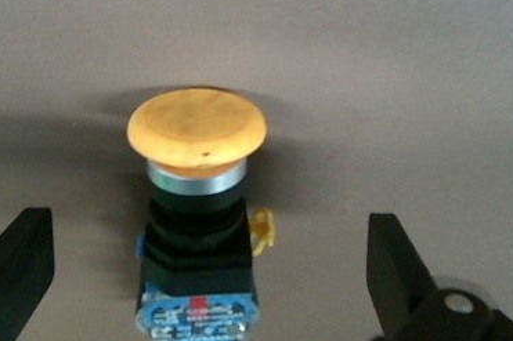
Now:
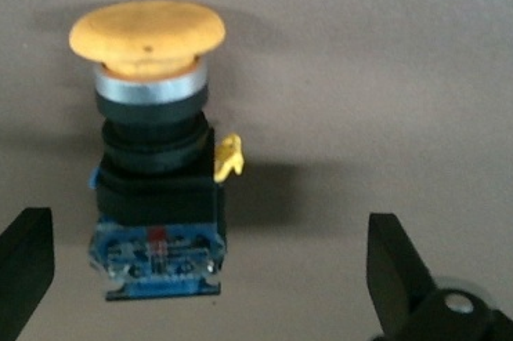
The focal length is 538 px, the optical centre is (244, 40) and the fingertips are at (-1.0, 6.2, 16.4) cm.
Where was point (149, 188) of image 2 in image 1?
[194, 264]
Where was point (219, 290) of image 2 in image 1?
out of view
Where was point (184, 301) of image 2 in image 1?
out of view
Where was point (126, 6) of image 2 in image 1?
[173, 96]
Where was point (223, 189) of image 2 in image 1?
[256, 258]
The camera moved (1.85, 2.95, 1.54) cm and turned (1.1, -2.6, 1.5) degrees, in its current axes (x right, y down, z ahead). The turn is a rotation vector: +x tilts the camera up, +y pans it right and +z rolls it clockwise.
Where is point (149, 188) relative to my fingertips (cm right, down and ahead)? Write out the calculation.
Same point in image 1: (194, 264)
Lens distortion: small
Without the rotation = (194, 264) rotated by (-1.1, 2.6, -1.5) degrees = (224, 276)
Disparity in y = 276 − 188 = 88 px
Pixels from centre = 276 − 40 = 236 px
Depth = (focal length × move down − pixels from centre × move ahead) ÷ disparity = (538 × 2.95 − 236 × 1.54) ÷ 88 = (1587.1 − 363.44) ÷ 88 = 1223.66 ÷ 88 = 13.9 cm
Right of the camera = (x − centre x) × depth ÷ focal length = (149 − 244) × 13.9 ÷ 538 = -2.5 cm
Down from the camera = (y − centre y) × depth ÷ focal length = (188 − 40) × 13.9 ÷ 538 = 3.8 cm
From the fingertips = (right, down, depth) − fingertips = (-2.5, 3.8, 13.9) − (-1.0, 6.2, 16.4) = (-1.5, -2.4, -2.5) cm
Is that point where the fingertips would close? no
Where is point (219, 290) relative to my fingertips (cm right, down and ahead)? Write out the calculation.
Same point in image 1: out of view, so can't triangulate
Estimated depth ≈ 14.7 cm
Right of the camera = (x − centre x) × depth ÷ focal length = (219 − 244) × 14.7 ÷ 538 = -0.7 cm
Down from the camera = (y − centre y) × depth ÷ focal length = (290 − 40) × 14.7 ÷ 538 = 6.8 cm
From the fingertips = (right, down, depth) − fingertips = (-0.7, 6.8, 14.7) − (-1.0, 6.2, 16.4) = (0.3, 0.6, -1.7) cm
Is that point where the fingertips would close? yes
